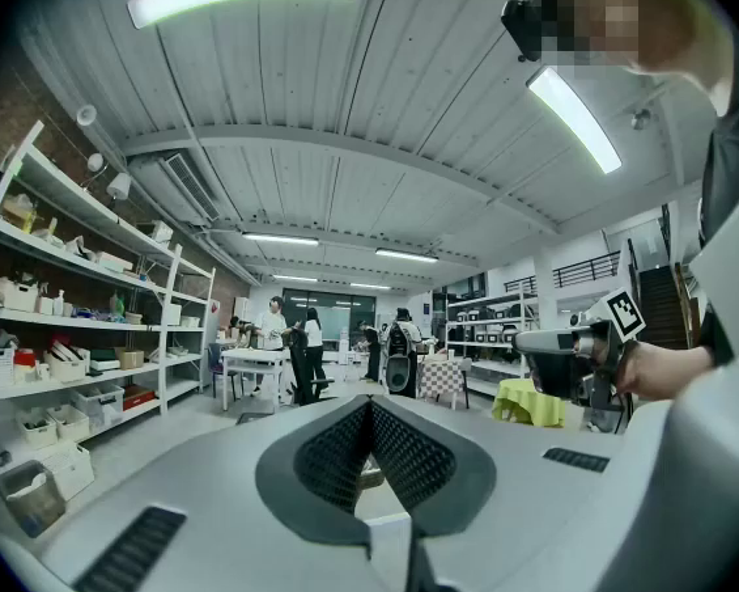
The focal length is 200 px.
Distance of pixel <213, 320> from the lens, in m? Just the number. 2.765
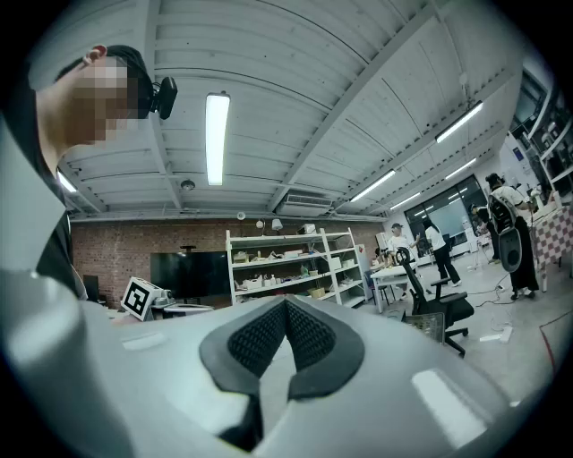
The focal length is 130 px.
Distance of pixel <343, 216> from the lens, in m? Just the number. 3.826
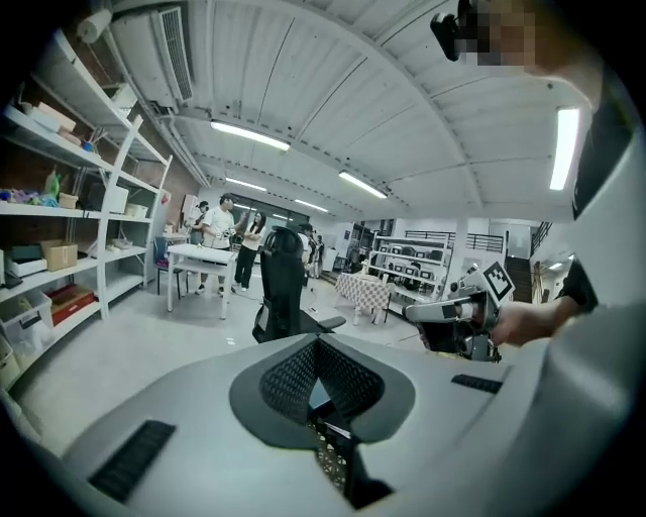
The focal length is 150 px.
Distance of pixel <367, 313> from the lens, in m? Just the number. 2.964
